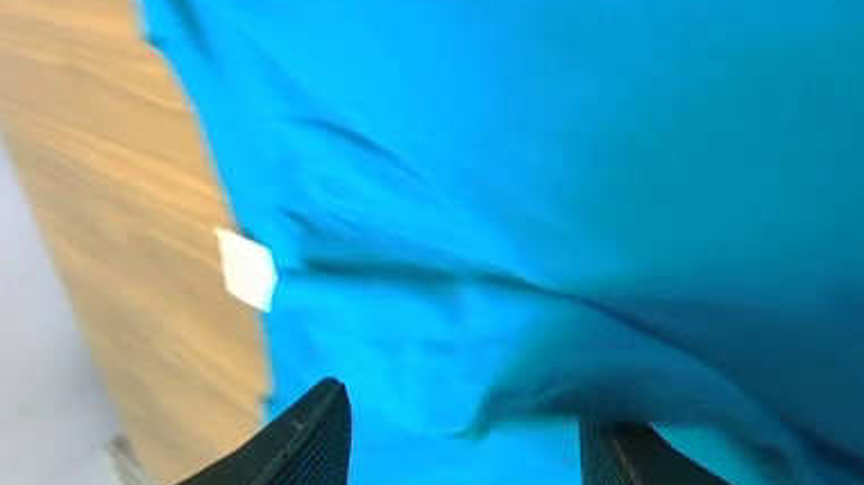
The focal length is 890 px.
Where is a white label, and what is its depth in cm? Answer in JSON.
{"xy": [250, 275], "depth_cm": 30.7}
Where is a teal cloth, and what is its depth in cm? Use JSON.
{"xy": [844, 207], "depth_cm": 12.3}
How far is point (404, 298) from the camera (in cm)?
21.6
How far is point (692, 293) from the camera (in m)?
0.150
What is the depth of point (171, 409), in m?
0.510
